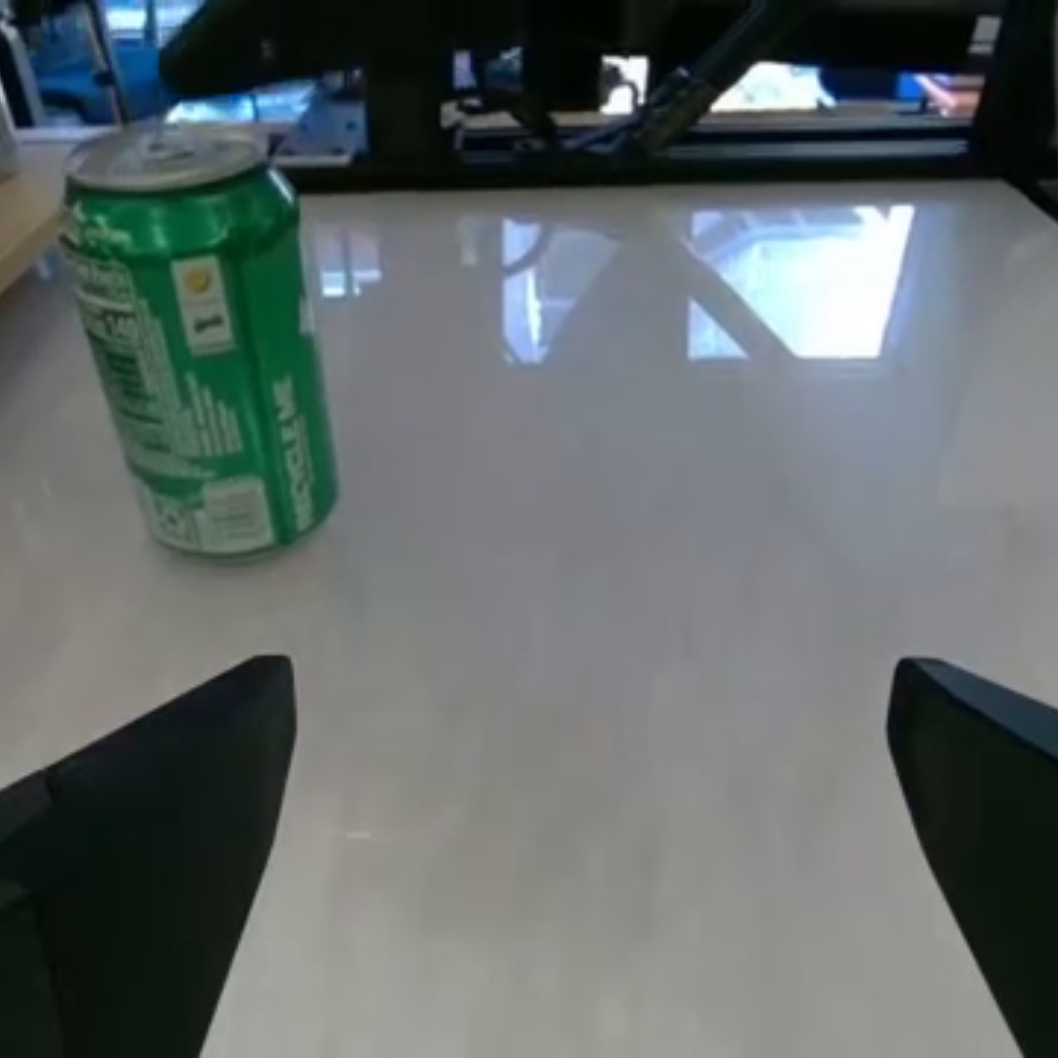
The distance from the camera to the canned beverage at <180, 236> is 24 cm.
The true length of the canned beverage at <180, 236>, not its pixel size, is 12 cm.
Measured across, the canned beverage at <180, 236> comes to 6 cm.
